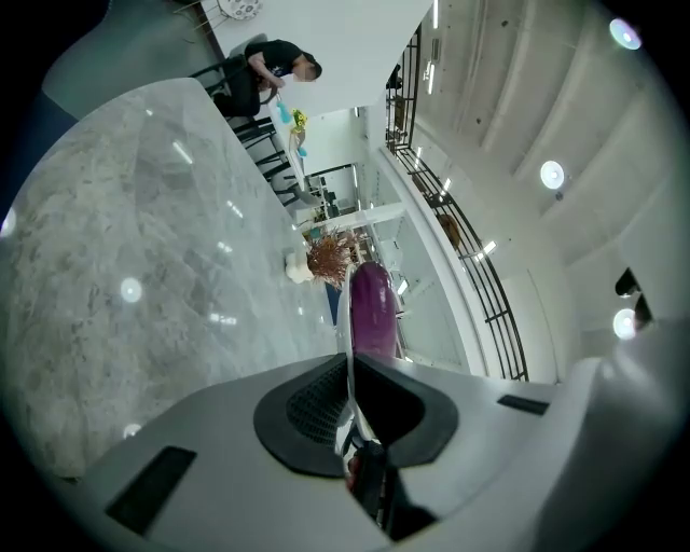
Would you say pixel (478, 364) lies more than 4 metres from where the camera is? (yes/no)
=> no
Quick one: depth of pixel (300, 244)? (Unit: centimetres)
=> About 81.6 centimetres from the camera.
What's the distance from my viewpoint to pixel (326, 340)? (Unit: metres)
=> Roughly 0.814 metres from the viewpoint.
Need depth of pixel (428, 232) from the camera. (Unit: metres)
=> About 3.035 metres from the camera.
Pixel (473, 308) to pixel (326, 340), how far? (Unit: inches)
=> Around 109.8 inches, point to point.
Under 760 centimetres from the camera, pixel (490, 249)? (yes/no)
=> yes
